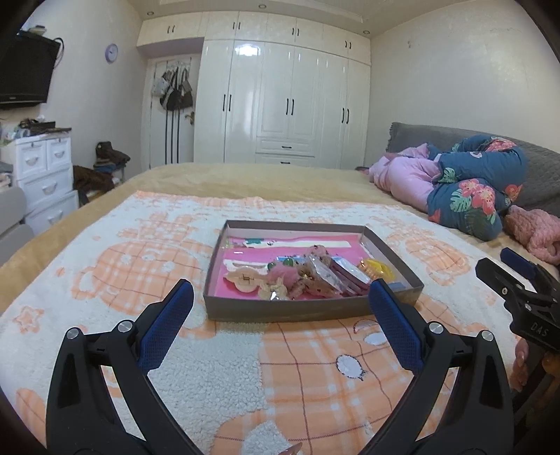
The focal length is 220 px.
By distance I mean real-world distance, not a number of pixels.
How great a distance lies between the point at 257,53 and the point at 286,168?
1878 mm

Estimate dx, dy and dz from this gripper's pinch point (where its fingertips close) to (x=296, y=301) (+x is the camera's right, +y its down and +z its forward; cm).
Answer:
(1.9, 5.1, 9.5)

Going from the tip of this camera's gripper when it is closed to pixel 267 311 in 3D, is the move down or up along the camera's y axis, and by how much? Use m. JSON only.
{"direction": "down", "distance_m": 0.065}

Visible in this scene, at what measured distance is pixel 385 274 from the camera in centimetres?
30.3

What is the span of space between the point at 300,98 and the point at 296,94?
72 millimetres

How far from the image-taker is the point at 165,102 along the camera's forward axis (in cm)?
246.6

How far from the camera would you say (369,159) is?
277.4 cm

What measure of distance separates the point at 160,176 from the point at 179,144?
2.19m

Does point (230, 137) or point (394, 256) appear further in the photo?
point (230, 137)

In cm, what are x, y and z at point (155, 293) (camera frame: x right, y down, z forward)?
(-16.8, 9.5, 24.6)

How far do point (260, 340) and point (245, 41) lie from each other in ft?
10.05

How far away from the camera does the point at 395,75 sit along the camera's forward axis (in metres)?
1.94

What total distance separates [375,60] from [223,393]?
3567mm

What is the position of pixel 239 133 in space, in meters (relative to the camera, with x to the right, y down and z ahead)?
(-0.496, -1.110, 2.491)

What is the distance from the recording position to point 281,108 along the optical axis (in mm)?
2460

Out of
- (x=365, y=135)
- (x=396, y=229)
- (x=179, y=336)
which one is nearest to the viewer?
(x=179, y=336)

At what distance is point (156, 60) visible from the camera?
7.191 feet

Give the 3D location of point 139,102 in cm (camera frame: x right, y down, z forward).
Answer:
(-206.1, -178.4, 231.5)

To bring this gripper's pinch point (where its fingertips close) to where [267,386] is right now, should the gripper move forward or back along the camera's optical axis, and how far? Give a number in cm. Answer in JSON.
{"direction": "forward", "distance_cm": 1.9}

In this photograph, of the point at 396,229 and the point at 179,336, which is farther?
the point at 396,229

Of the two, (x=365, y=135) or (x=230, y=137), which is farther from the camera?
(x=365, y=135)

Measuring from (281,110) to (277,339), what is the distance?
2741 mm

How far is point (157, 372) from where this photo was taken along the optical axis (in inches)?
5.45

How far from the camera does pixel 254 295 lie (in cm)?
27.7

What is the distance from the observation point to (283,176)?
121.1 cm

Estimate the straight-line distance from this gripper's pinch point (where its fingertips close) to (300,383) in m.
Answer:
0.12

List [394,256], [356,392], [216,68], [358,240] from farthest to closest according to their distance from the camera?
[216,68]
[358,240]
[394,256]
[356,392]
